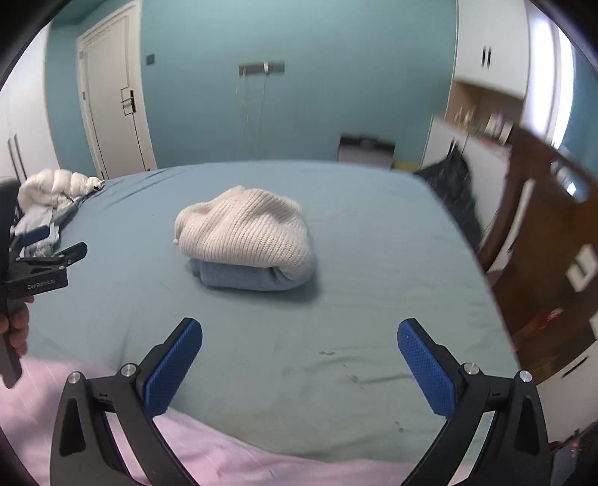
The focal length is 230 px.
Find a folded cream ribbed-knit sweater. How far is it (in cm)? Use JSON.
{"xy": [242, 228], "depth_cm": 38.1}
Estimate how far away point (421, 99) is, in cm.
137.0
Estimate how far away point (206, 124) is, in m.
1.58
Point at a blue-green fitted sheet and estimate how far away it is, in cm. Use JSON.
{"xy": [374, 231], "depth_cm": 60.7}
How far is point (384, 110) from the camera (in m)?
1.48
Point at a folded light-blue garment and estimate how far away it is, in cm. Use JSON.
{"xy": [239, 277], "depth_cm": 43.0}
